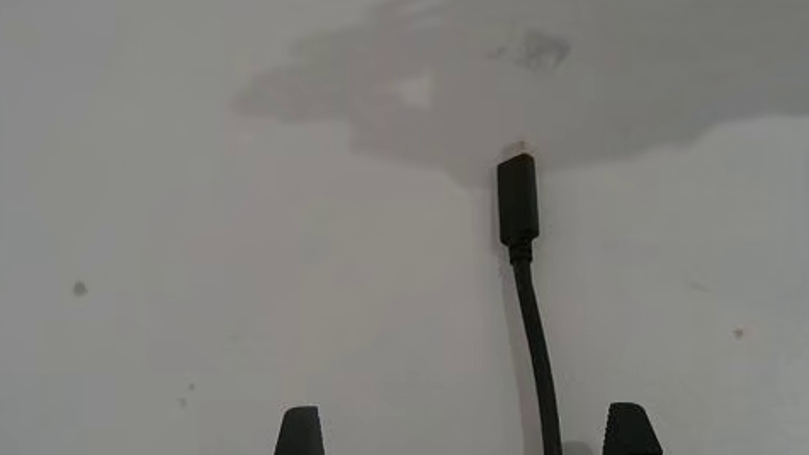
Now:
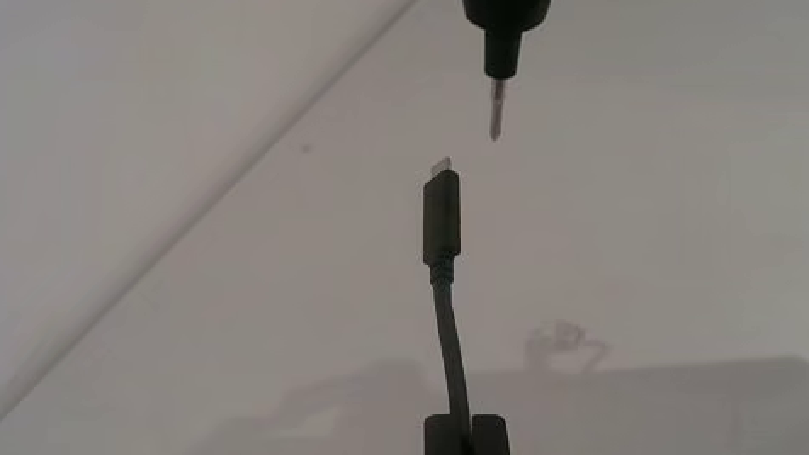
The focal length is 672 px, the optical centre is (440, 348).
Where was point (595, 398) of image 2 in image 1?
[592, 143]
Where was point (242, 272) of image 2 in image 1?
[50, 4]
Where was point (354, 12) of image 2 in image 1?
out of view
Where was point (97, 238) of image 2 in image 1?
out of view
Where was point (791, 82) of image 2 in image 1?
out of view
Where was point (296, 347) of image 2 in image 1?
[140, 109]
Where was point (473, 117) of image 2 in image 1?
out of view
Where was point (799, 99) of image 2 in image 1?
out of view
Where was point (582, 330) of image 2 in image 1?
[565, 41]
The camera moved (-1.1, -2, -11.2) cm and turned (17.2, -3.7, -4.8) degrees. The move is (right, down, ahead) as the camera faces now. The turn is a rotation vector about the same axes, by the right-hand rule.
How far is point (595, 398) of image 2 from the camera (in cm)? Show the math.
Same point in image 1: (592, 143)
Lens distortion: small
Corrected for the turn = (592, 143) rotated by (-17.2, 3.7, 4.8) degrees = (639, 364)
Disparity in x = 639 − 595 = 44 px
Pixels from centre = 639 − 440 = 199 px
Depth = (focal length × move right − pixels from centre × move ahead) / disparity = (672 × (-1.1) − 199 × (-11.2)) / 44 = (-739.2 − (-2228.8)) / 44 = 1489.6 / 44 = 33.9 cm
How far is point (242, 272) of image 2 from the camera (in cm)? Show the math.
Same point in image 1: (50, 4)
Lens distortion: small
Corrected for the turn = (50, 4) rotated by (-17.2, 3.7, 4.8) degrees = (159, 212)
Disparity in x = 159 − 242 = -83 px
Pixels from centre = 159 − 440 = -281 px
Depth = (focal length × move right − pixels from centre × move ahead) / disparity = (672 × (-1.1) − (-281) × (-11.2)) / (-83) = (-739.2 − 3147.2) / (-83) = -3886.4 / (-83) = 46.8 cm
